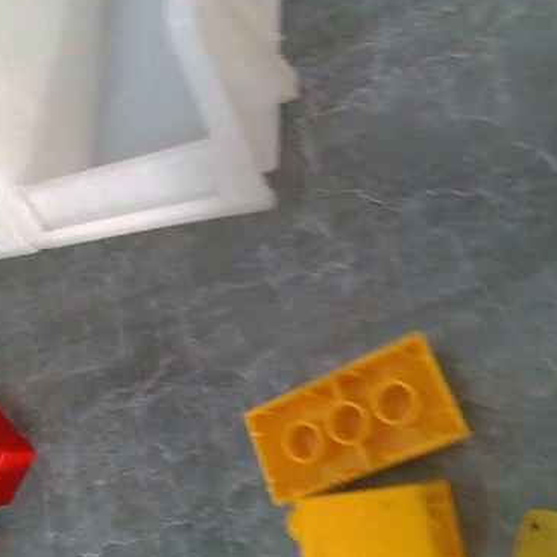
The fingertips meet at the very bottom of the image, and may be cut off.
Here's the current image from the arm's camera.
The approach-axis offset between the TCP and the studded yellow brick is 8.4 cm.
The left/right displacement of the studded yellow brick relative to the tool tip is 4.5 cm right.
